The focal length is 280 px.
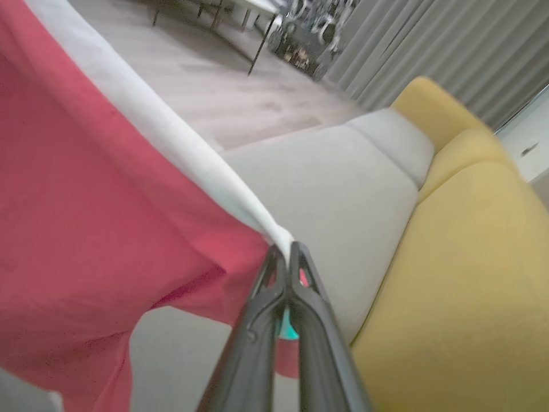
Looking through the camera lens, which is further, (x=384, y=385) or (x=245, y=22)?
(x=245, y=22)

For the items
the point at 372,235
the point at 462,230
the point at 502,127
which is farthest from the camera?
the point at 502,127

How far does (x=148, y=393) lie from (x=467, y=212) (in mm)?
846

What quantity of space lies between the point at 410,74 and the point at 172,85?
106.21 inches

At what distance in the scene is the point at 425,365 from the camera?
44.9cm

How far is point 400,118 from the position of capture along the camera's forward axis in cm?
231.3

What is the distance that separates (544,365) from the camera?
34.9 centimetres

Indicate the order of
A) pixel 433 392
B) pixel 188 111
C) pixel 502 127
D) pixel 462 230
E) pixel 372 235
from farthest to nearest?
pixel 502 127, pixel 188 111, pixel 372 235, pixel 462 230, pixel 433 392

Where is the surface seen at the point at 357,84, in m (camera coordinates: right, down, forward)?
(0.994, -1.454, 3.460)

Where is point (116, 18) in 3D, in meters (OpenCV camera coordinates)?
(-0.976, -1.157, 1.822)

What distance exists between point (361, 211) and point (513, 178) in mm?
616

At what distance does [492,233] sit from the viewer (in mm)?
594

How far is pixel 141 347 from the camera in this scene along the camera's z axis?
0.341 metres

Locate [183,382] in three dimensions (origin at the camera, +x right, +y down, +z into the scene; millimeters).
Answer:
(-113, 220, 336)

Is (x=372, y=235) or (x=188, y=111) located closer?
(x=372, y=235)

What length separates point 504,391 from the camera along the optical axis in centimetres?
37.8

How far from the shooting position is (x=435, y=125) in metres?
2.392

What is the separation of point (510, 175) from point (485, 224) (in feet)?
1.819

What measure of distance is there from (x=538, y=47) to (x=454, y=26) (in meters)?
0.781

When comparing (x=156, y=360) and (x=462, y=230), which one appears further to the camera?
(x=462, y=230)

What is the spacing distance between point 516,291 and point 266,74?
2467 millimetres

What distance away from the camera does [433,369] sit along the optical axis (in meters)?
0.439

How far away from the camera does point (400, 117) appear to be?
7.635 ft
